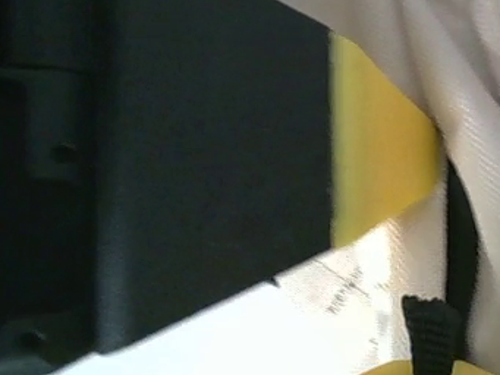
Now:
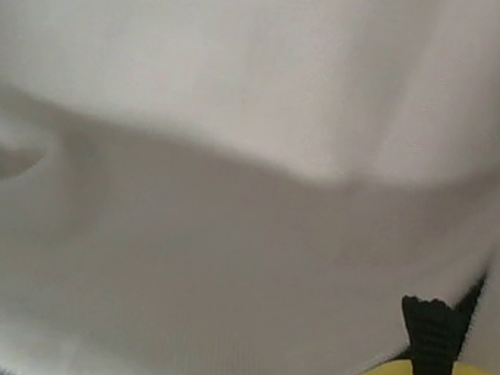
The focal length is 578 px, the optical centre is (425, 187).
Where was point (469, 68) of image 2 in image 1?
out of view
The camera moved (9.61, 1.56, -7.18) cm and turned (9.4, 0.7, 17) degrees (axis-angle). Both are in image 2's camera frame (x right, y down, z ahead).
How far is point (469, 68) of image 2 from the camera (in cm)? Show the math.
In image 1: out of view, so can't triangulate
Depth by eye ~ 18.7 cm
